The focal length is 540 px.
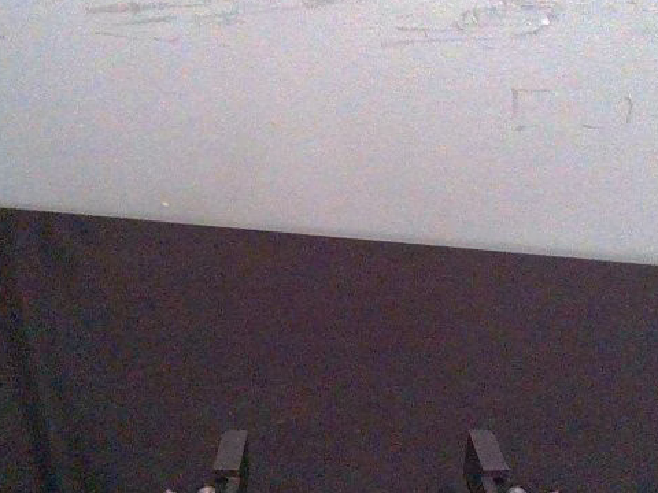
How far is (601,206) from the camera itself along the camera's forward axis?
0.352m

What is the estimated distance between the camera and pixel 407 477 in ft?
0.845

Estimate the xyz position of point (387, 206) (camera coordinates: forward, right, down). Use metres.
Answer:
(0.389, 0.042, -0.029)

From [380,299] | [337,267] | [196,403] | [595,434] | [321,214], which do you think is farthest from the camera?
[321,214]

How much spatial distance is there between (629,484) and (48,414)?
30.5 centimetres

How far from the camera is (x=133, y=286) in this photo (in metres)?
0.375

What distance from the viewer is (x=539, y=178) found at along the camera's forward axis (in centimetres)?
34.9

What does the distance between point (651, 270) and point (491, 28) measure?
0.193 metres

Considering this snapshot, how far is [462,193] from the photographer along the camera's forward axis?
369mm

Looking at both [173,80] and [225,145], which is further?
[225,145]

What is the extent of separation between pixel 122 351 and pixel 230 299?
0.246ft

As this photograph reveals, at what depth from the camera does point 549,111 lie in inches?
12.63

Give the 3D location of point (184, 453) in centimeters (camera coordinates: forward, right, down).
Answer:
(27.4, -7.5, 10.8)

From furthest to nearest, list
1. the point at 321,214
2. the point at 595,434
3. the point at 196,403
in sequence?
the point at 321,214 → the point at 196,403 → the point at 595,434

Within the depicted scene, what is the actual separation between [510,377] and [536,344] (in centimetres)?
3.1

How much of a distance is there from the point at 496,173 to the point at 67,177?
13.09 inches

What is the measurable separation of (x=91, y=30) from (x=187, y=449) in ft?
0.881

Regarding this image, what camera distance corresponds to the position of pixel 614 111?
1.023 feet

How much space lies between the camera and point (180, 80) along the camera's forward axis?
362 mm

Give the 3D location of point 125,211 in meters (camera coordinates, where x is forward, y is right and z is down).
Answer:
(0.452, -0.169, -0.029)

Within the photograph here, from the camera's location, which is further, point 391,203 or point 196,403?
point 391,203

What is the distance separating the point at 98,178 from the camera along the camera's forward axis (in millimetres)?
434

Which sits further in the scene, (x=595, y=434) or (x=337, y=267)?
(x=337, y=267)
